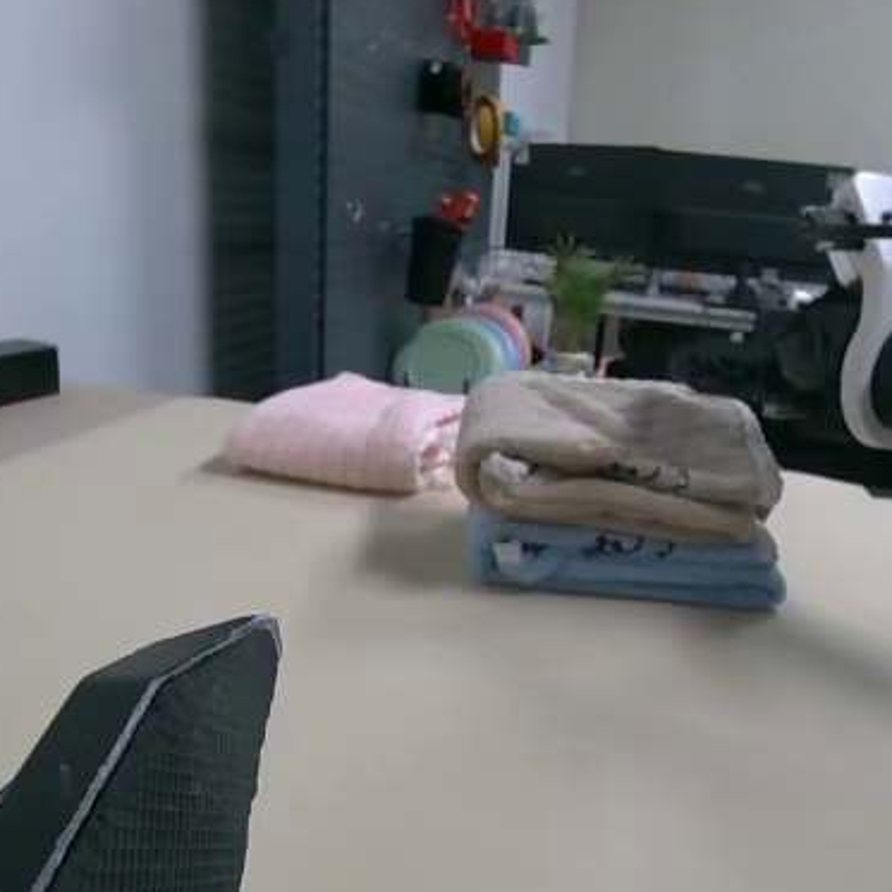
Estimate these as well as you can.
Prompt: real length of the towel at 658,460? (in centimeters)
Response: 15.2 centimeters

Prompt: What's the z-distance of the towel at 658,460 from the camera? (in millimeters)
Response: 455 millimeters

